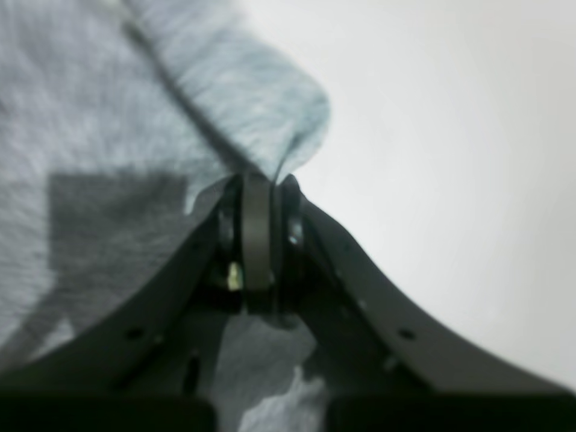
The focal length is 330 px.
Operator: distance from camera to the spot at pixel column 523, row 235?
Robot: 175 mm
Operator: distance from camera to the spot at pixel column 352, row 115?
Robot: 132 mm
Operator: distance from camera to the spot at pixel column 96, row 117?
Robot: 108 mm
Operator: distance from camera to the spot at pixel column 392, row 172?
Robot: 142 mm
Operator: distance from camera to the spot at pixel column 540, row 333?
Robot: 189 mm
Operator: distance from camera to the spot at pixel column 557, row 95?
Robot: 172 mm
